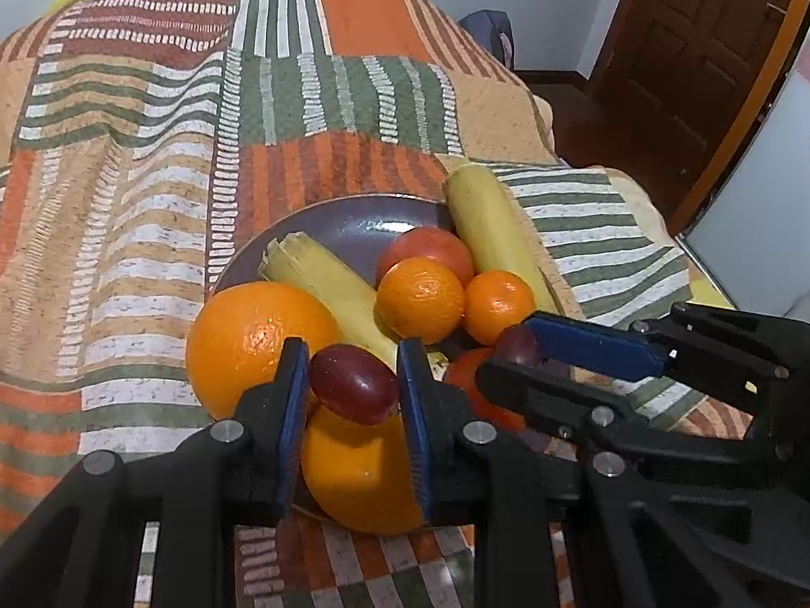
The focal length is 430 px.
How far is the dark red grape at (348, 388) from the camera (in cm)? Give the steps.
Actual size ~ 1.9 cm
Endpoints: (334, 412), (371, 353)
Apparent size = sqrt((371 - 334)**2 + (412 - 353)**2) = 70 px
Distance = focal length * actual size / apparent size = 430 * 1.9 / 70 = 11.7 cm
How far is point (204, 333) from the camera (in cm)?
15.5
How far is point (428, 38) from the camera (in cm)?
46.7
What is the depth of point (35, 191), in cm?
25.1
